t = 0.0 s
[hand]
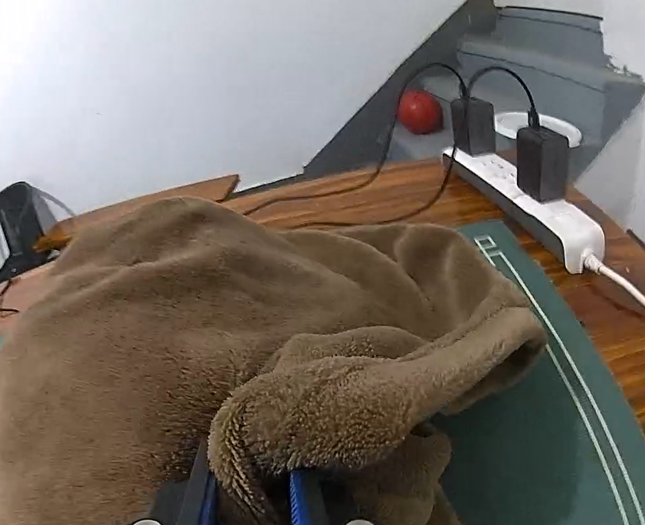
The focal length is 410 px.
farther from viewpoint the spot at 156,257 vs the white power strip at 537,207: the white power strip at 537,207
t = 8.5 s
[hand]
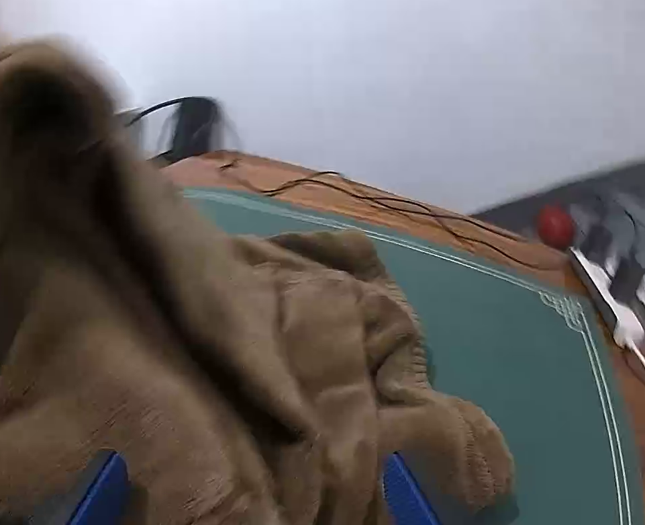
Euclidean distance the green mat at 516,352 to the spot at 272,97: 194 cm
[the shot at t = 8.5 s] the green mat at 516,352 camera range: 38 cm
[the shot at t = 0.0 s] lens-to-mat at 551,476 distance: 19 cm
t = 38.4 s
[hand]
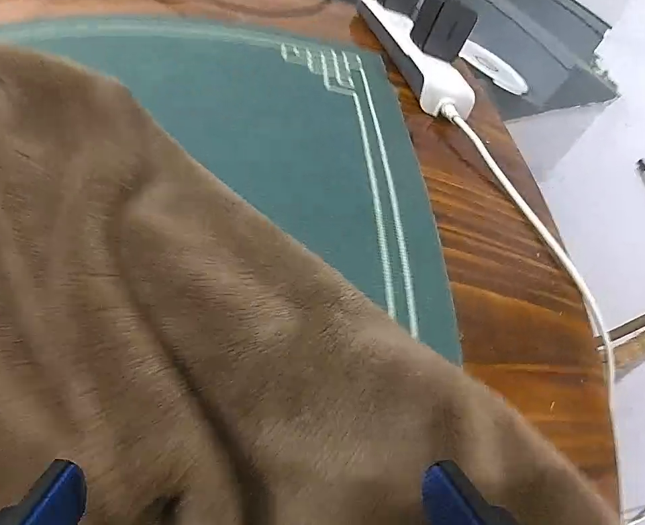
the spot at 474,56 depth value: 111 cm
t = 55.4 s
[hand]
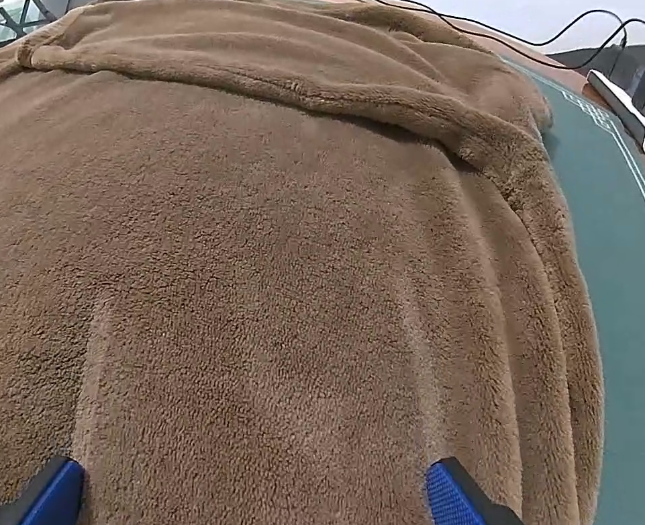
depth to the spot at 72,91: 24 cm
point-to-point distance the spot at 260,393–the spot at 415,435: 5 cm
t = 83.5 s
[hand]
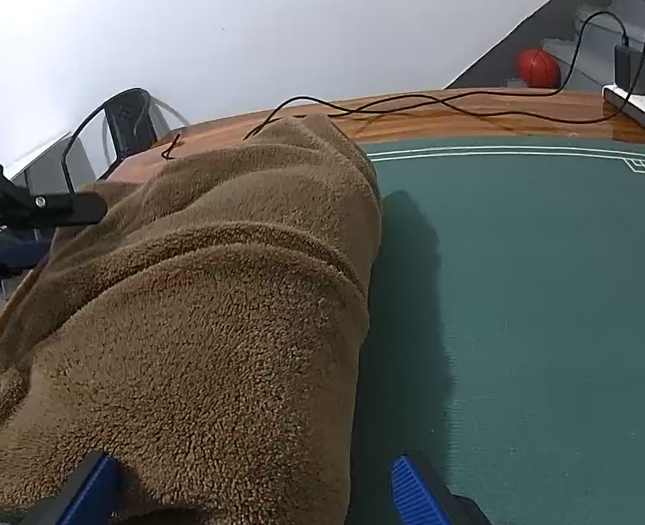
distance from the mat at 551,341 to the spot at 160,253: 21 cm
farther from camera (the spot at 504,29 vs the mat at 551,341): the spot at 504,29
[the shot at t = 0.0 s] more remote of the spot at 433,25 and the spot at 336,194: the spot at 433,25
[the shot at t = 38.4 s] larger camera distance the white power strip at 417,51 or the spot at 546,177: the spot at 546,177
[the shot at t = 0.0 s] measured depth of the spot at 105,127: 161 cm
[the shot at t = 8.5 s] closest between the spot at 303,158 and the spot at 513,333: the spot at 513,333
